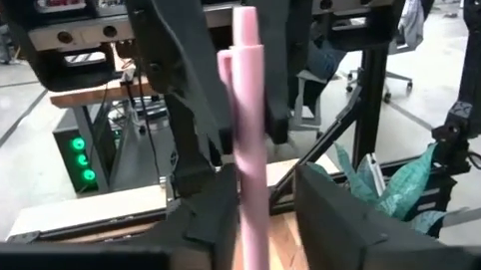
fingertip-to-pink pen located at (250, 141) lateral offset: left by 0.3 in
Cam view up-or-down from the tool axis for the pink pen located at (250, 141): up
